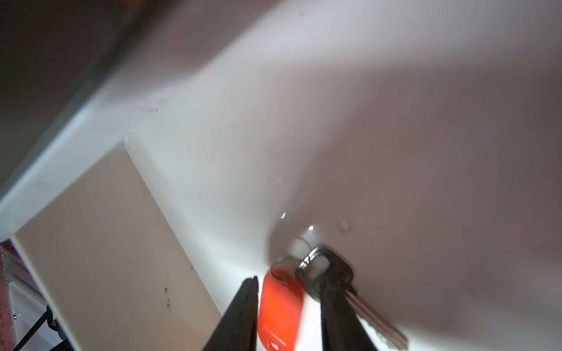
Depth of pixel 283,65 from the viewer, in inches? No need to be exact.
3in
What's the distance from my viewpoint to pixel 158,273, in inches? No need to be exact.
5in
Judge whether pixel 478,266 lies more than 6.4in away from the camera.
no
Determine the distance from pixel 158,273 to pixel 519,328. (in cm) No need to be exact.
15cm
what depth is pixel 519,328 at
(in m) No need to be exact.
0.08m
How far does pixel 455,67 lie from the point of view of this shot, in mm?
64mm
